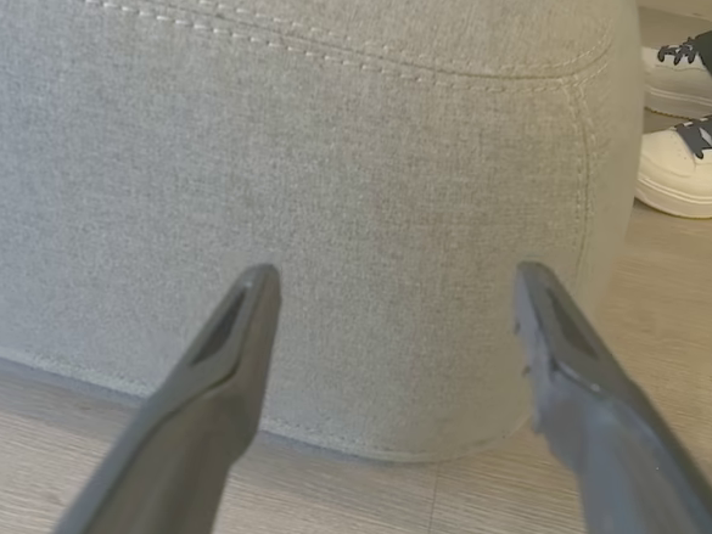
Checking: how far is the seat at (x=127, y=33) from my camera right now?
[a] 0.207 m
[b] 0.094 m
a
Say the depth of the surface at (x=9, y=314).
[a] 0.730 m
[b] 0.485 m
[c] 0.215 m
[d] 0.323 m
d
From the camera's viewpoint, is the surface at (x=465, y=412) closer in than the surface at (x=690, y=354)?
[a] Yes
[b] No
a
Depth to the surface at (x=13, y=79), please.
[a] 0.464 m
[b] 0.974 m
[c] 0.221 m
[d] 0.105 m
c
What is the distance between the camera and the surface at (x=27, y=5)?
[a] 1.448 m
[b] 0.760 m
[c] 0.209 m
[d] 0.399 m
c
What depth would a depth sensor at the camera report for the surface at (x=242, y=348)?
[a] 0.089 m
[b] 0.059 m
a
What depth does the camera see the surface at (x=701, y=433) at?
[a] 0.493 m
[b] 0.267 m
a
